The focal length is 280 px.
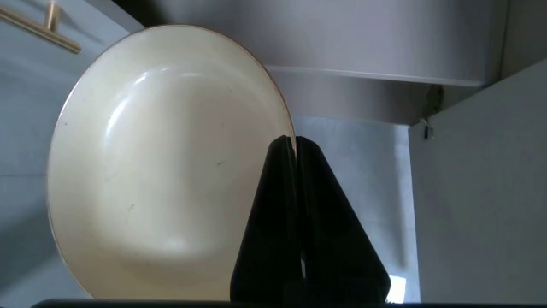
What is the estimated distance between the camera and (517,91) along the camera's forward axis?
284 millimetres

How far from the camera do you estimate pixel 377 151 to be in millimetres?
753

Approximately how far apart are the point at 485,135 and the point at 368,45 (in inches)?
7.05

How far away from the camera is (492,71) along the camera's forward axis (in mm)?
336

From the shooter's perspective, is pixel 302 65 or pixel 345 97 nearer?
pixel 302 65

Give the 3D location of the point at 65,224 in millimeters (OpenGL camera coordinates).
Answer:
(-121, -42, -161)

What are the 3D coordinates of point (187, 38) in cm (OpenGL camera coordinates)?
(-4.8, 6.4, -15.5)

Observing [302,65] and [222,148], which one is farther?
[302,65]

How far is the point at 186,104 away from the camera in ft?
0.572

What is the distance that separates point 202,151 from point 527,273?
30.4 cm

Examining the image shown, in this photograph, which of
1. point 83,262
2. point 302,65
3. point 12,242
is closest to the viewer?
point 83,262

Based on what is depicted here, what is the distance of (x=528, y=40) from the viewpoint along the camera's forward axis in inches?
11.56

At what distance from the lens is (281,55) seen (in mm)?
390

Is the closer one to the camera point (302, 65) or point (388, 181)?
point (302, 65)

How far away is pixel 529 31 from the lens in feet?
0.966

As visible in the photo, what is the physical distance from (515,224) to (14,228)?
34.69 inches

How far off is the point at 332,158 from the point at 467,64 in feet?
1.487

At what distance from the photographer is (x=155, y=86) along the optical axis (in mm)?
178

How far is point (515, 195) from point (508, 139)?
0.060 meters

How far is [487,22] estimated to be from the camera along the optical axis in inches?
13.51

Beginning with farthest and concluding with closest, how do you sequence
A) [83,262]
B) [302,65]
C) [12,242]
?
[12,242] > [302,65] > [83,262]

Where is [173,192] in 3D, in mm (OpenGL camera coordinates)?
(-63, -26, -177)

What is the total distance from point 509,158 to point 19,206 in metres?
0.876
